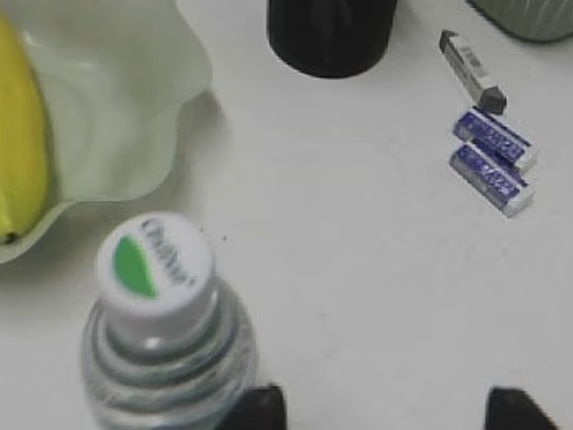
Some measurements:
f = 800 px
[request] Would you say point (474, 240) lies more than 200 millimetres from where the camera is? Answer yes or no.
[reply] yes
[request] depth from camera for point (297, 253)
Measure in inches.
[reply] about 16.3 inches
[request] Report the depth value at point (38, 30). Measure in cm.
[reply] about 48.2 centimetres
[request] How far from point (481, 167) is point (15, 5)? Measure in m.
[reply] about 0.278 metres
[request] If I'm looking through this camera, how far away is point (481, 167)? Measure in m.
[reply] about 0.437 metres
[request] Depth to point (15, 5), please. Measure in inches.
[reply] about 18.7 inches
